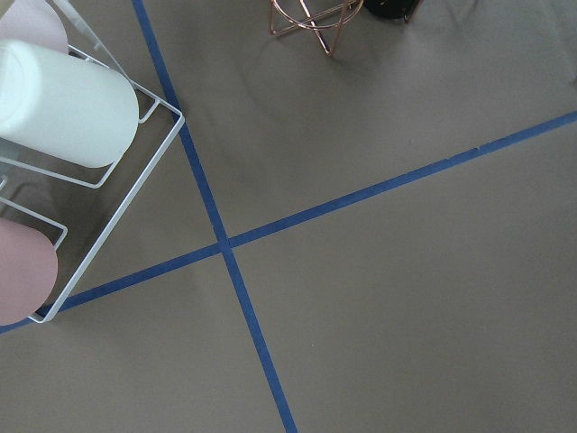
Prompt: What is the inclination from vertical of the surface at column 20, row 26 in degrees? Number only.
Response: 33

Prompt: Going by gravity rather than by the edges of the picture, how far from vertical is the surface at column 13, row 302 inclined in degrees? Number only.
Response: 28

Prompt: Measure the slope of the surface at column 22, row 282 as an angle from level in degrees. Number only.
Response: 68

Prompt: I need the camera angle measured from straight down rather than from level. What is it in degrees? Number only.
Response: 7

